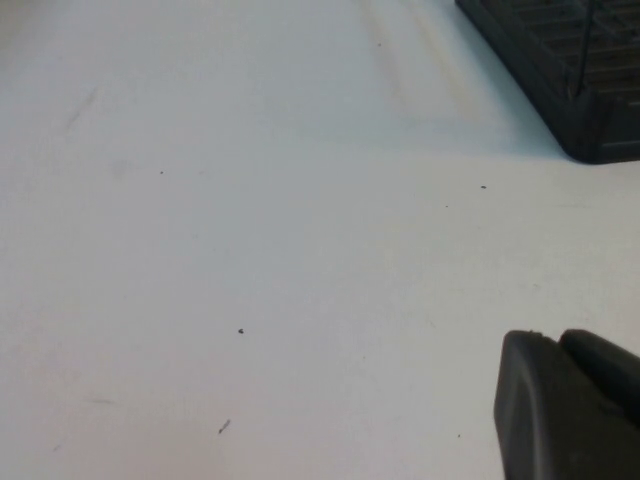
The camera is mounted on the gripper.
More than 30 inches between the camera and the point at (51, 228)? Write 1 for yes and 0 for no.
0
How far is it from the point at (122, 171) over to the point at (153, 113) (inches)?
Approximately 3.0 inches.
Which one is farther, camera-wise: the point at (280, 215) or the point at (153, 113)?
The point at (153, 113).
